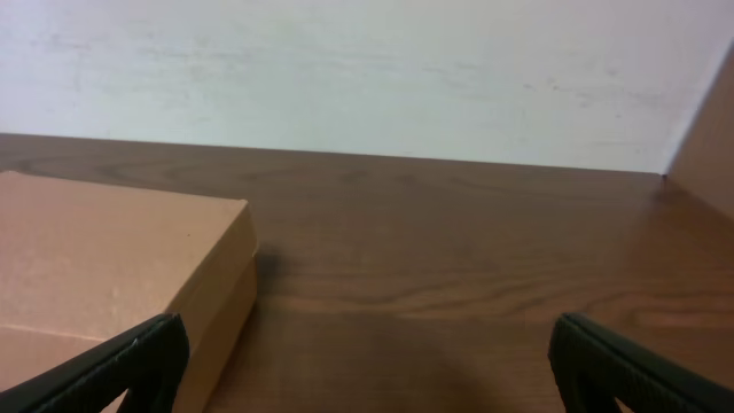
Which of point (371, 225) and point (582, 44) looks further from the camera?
point (582, 44)

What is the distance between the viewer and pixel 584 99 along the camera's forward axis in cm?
58.0

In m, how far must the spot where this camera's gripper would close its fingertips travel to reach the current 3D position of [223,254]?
0.173

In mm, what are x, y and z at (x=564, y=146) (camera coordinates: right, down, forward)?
(337, -98, 620)

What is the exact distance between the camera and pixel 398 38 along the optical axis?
533 mm

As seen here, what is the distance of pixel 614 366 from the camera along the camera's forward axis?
6.8 cm

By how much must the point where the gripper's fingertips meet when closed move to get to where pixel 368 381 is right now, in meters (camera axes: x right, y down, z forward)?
(0.004, 0.091, 0.171)

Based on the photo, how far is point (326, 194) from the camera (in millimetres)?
493

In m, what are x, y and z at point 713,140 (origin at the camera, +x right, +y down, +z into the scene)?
(0.533, -0.098, 0.561)

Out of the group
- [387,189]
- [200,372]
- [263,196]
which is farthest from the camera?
[387,189]

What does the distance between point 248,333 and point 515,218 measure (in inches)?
13.83

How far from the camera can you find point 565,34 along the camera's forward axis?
0.534 metres

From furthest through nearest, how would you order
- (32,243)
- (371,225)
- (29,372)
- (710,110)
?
(710,110), (371,225), (32,243), (29,372)

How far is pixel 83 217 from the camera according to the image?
242mm

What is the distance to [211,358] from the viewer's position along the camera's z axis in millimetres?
239

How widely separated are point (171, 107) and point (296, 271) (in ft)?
1.280

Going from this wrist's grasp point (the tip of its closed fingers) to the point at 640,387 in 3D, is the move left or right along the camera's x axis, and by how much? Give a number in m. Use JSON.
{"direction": "right", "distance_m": 0.047}

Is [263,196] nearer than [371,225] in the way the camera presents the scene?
No

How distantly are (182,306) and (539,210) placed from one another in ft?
1.490

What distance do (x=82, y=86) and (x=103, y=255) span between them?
0.497 meters

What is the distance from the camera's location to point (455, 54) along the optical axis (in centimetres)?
54.5

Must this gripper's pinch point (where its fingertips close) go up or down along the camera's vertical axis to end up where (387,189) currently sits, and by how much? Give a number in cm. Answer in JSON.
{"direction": "up", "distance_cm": 5.6}

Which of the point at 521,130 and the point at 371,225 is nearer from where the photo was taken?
the point at 371,225

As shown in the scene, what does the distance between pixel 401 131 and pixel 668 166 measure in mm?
469

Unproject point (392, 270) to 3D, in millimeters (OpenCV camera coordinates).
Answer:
(29, 65, 373)

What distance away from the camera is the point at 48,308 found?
0.577 feet

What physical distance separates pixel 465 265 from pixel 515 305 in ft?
0.211
